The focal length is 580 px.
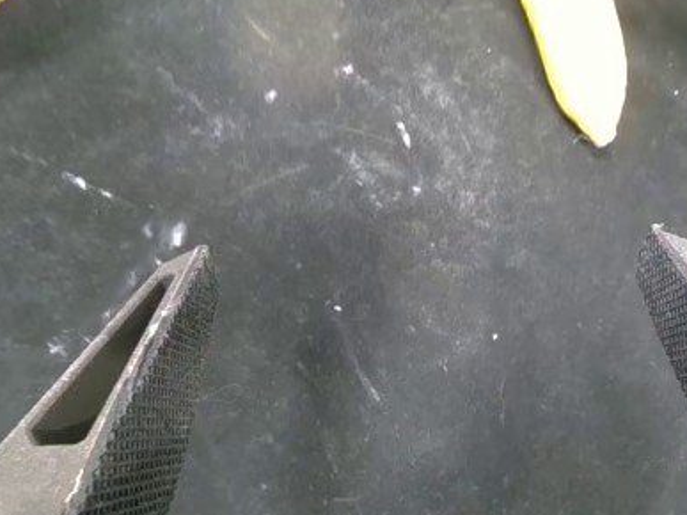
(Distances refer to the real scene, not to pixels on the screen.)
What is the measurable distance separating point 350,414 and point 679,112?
22.8cm

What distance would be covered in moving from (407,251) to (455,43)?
0.108m

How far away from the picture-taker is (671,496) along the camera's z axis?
0.684 ft

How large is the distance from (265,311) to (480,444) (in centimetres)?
8.9

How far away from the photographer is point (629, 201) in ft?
0.834

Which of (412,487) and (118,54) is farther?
(118,54)

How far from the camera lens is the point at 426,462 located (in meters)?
0.193

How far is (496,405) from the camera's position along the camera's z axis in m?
0.206

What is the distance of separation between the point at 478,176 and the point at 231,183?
101mm

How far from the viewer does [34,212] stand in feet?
0.638

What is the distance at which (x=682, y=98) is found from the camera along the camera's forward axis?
0.938 feet

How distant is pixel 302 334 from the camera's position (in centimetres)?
20.0

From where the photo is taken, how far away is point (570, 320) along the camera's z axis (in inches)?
8.89

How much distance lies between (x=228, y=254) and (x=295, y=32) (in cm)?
10.3

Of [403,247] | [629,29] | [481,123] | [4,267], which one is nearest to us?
[4,267]

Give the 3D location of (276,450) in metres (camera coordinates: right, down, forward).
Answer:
(-0.021, 0.062, 0.184)

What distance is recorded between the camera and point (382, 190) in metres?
0.227

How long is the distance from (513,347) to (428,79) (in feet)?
0.398

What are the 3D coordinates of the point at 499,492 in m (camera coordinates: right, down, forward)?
(0.055, 0.083, 0.195)

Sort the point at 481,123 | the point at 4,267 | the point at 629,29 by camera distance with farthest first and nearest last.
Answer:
1. the point at 629,29
2. the point at 481,123
3. the point at 4,267

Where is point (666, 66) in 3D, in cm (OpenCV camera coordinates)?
(16.9, -10.0, 29.1)

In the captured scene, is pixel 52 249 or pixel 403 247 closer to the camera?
pixel 52 249

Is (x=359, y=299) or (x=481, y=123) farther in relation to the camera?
(x=481, y=123)
